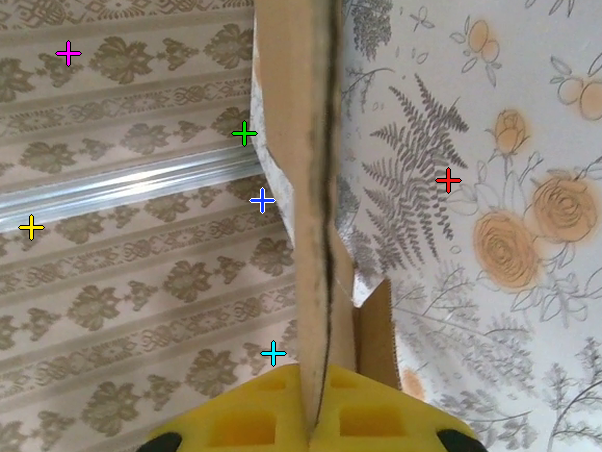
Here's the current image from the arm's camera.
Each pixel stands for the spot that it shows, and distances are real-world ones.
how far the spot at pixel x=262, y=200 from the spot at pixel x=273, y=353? Around 25.6 cm
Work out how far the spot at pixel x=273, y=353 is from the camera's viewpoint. Around 58.3 cm
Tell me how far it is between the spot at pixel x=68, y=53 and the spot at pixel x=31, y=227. Around 29.8 cm
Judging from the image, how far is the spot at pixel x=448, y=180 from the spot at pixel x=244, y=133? Around 50.8 cm
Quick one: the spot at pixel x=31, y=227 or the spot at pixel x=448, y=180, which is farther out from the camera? The spot at pixel x=31, y=227
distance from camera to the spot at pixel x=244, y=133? Around 68.2 cm
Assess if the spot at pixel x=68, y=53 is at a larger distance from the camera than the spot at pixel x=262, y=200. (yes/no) No
